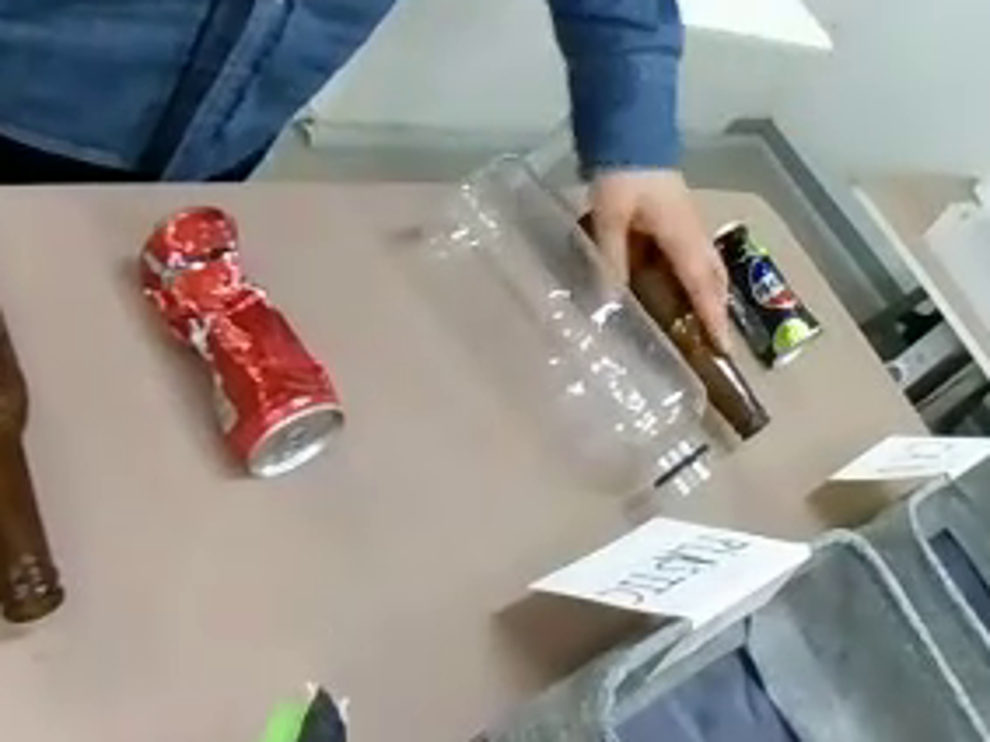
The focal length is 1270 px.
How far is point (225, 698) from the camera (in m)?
0.51
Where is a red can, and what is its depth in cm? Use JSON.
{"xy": [239, 341], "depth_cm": 58.1}
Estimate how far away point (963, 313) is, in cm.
201.4
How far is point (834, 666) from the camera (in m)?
0.75
